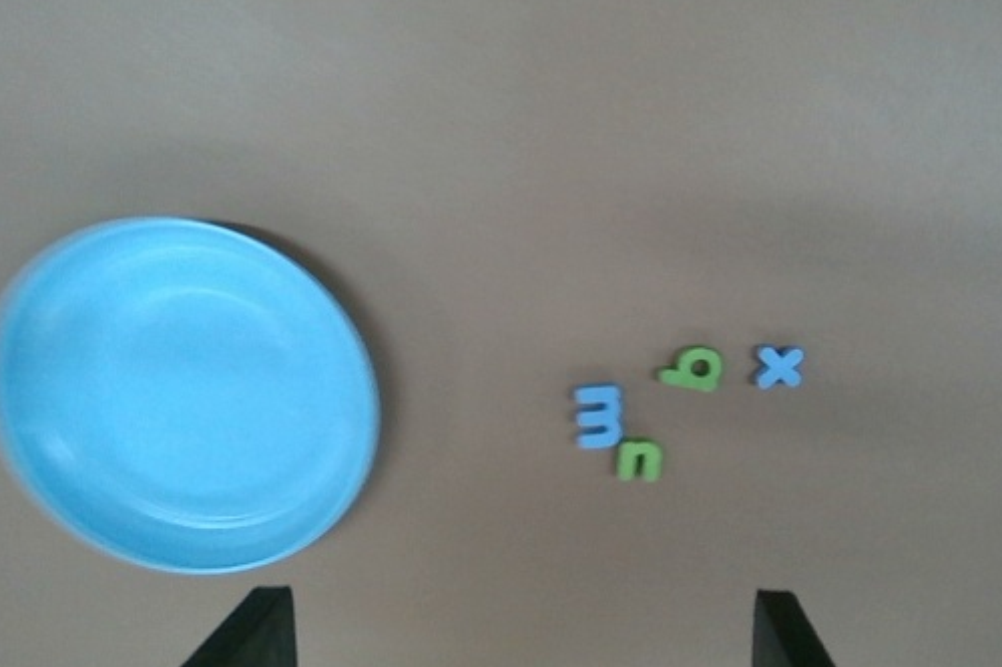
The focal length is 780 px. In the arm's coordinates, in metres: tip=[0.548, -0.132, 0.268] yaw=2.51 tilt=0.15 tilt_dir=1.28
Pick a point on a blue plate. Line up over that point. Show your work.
Blue plate: pixel (183, 392)
Going straight down, the gripper lands at: (527, 337)
Offset right in the image ≈ -0.191 m
Offset up in the image ≈ -0.024 m
Image right, in the arm's axes = (cos(yaw), sin(yaw)) = (cos(2.51), sin(2.51)) = (-0.807, 0.590)
Image up, in the arm's axes = (-sin(yaw), cos(yaw)) = (-0.590, -0.807)
Move = offset right × image right + offset up × image up = -0.191 × (-0.807, 0.590) + (-0.024) × (-0.590, -0.807) = (0.168, -0.093) m
Target = tip + move = (0.548, -0.132) + (0.168, -0.093) = (0.716, -0.225) m
Distance to move = √(0.168² + (-0.093)²) = 0.192 m
Lined up to begin with (within 0.02 m)? 0.192 ≥ 0.02, so no
